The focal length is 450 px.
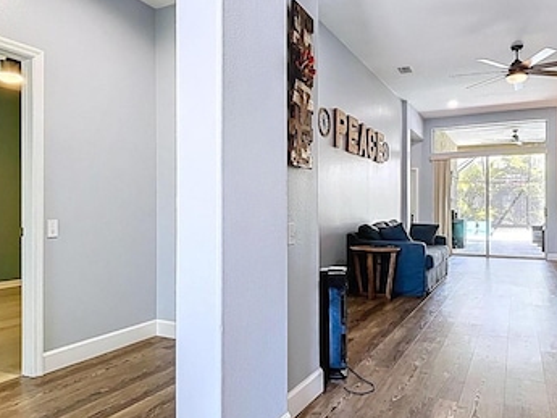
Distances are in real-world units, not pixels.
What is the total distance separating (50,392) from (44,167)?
1449 millimetres

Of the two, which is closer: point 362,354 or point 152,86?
point 362,354

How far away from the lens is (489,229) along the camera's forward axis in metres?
9.72

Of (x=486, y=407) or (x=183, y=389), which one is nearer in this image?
(x=183, y=389)

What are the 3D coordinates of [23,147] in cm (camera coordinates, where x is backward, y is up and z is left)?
(-313, 41, 169)

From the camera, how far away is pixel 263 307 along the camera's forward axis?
6.23 feet

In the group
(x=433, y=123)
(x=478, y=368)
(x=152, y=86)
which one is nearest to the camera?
(x=478, y=368)

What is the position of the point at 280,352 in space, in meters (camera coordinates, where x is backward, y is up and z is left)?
(-2.03, -0.65, -0.02)

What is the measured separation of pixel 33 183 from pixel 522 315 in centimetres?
441

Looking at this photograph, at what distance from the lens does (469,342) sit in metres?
3.44

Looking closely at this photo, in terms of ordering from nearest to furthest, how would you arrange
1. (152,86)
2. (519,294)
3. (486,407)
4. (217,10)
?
(217,10)
(486,407)
(152,86)
(519,294)

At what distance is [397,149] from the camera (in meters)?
8.10

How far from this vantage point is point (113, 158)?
3.66 meters

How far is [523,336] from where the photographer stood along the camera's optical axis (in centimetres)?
357

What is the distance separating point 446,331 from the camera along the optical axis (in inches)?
148

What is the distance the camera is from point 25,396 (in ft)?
9.11

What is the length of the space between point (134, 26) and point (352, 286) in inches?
147

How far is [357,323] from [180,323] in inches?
107

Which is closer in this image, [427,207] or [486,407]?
[486,407]

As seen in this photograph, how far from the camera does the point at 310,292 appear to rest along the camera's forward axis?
249cm

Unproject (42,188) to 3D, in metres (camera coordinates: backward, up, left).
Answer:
(-3.14, 0.14, 1.57)

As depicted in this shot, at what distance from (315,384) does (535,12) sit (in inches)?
179

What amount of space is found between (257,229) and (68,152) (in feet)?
6.87
